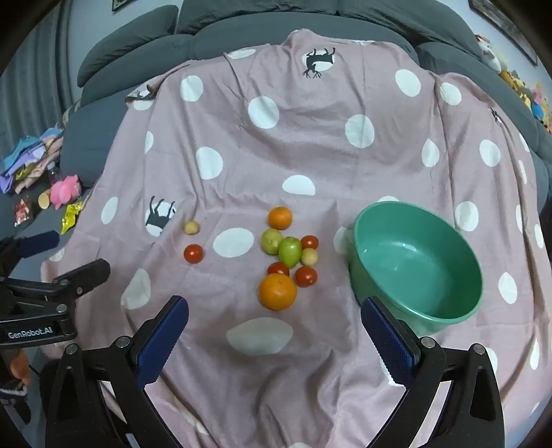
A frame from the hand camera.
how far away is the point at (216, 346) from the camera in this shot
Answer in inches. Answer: 7.5 inches
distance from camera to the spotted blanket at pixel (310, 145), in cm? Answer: 39.5 centimeters
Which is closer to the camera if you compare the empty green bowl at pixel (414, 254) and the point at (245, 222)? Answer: the empty green bowl at pixel (414, 254)
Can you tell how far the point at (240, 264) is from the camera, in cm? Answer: 31.3 centimeters
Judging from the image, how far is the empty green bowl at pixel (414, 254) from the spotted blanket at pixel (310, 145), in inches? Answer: 11.2 inches
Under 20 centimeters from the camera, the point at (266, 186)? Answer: no
